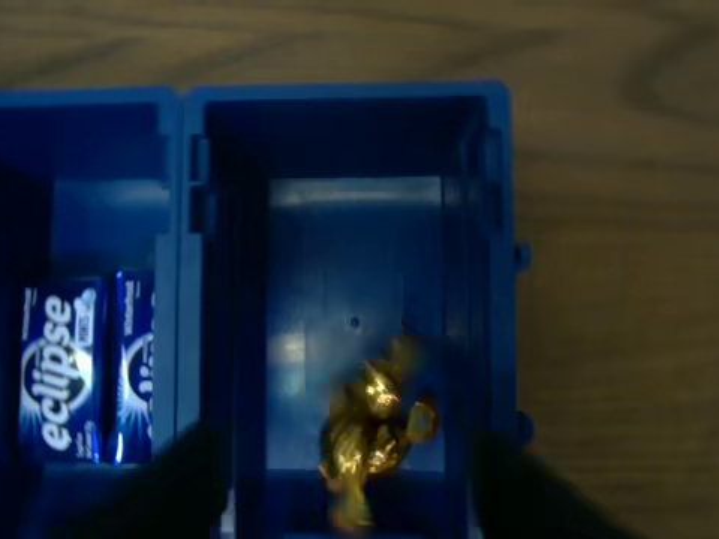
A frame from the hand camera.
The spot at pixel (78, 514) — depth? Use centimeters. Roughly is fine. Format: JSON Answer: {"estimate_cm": 19}
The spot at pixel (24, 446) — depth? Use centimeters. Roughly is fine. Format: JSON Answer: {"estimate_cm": 20}
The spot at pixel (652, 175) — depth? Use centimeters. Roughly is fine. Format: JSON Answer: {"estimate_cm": 23}
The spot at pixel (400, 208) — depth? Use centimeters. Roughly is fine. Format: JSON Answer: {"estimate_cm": 23}
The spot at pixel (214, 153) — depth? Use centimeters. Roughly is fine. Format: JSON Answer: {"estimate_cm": 16}
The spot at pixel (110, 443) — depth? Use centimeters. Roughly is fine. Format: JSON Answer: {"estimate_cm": 19}
